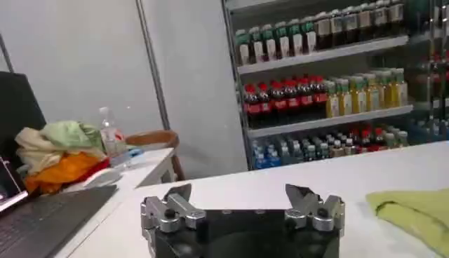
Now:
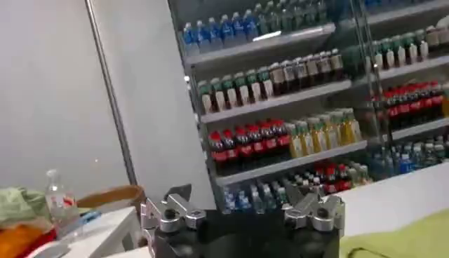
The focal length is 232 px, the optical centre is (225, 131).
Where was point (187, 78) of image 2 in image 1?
[227, 26]
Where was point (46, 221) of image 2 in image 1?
[101, 152]
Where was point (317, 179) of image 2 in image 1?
[350, 140]
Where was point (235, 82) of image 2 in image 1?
[276, 32]
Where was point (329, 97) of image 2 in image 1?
[378, 55]
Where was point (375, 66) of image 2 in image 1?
[444, 19]
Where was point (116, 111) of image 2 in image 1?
[152, 58]
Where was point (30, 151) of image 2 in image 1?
[76, 92]
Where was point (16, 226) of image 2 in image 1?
[78, 152]
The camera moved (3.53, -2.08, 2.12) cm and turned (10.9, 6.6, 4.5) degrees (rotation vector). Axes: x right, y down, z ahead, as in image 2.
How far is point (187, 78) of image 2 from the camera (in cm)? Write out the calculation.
Same point in image 1: (227, 26)
Lens distortion: small
Without the rotation = (227, 26) rotated by (-10.9, -6.6, -4.5) degrees = (195, 76)
Shift in x = 195 - 187 = 8 px, too small to triangulate
Depth by eye ≈ 118.1 cm
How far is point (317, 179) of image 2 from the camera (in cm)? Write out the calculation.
Same point in image 1: (350, 140)
Lens distortion: small
Without the rotation = (350, 140) rotated by (-10.9, -6.6, -4.5) degrees = (322, 175)
Shift in x = 322 - 317 = 5 px, too small to triangulate
Depth by eye ≈ 132.8 cm
